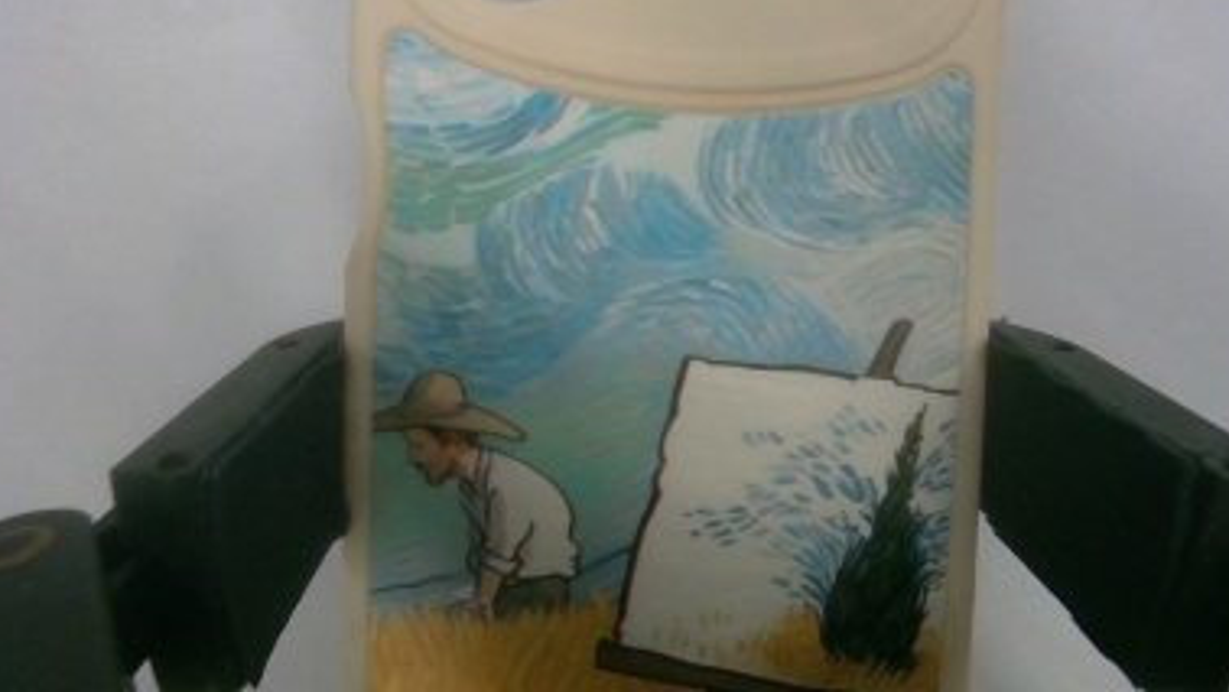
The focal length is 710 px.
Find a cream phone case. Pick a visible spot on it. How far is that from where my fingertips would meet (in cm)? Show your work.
Where the fingertips would meet: at (653, 343), depth ≈ 11.2 cm
Cream phone case: at (671, 268), depth ≈ 7.3 cm
Ahead = object depth - fingertip depth = 7.3 - 11.2 = -3.9 cm
Right of the fingertips ≈ -0.1 cm
Down from the fingertips ≈ -1.0 cm
Straight-line distance = √(ahead² + right² + down²) = √((-3.9)² + (-0.1)² + (-1.0)²) = 4.0 cm
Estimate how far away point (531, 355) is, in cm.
7.4
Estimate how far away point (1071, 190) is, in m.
0.132
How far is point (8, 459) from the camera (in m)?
0.127
